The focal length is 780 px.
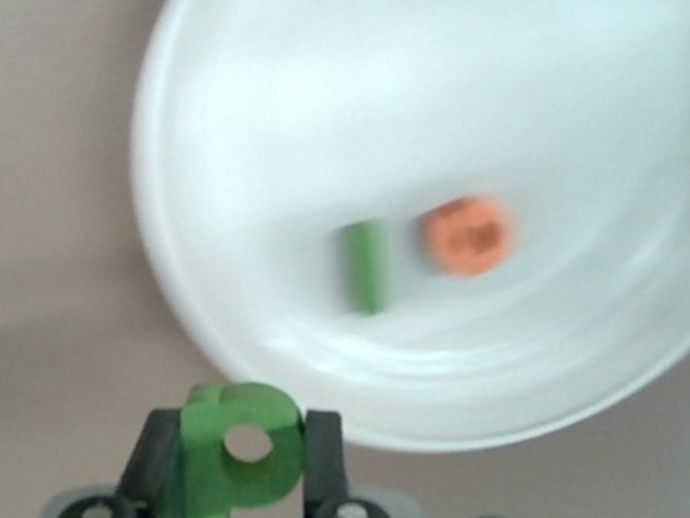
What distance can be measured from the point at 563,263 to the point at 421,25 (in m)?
0.10

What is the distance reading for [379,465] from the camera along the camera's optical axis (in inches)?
11.52

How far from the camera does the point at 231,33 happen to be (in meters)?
0.21

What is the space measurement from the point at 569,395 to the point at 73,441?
6.65 inches

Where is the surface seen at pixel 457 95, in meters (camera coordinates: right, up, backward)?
(0.034, 0.050, -0.236)

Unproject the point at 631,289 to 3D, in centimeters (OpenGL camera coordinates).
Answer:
(9.6, -1.0, -26.9)

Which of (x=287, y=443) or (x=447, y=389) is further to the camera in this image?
(x=447, y=389)

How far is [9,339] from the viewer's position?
0.809 feet

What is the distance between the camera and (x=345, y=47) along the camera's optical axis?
0.732 feet

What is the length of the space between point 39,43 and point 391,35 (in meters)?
0.10

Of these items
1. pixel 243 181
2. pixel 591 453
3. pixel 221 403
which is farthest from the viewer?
pixel 591 453

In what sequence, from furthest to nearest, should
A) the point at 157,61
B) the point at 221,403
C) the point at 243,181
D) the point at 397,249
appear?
the point at 397,249 > the point at 243,181 > the point at 157,61 > the point at 221,403

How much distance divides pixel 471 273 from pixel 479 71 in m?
0.07

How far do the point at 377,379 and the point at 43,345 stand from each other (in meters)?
0.11

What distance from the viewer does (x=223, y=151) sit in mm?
223

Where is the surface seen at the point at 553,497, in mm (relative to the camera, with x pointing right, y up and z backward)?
(79, -91, -312)

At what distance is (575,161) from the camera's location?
252 mm

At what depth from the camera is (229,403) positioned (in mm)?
151

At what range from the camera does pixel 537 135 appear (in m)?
0.25

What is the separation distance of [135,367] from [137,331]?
0.01 m

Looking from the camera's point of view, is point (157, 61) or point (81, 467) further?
point (81, 467)

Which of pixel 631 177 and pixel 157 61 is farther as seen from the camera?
pixel 631 177

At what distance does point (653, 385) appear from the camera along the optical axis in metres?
0.30
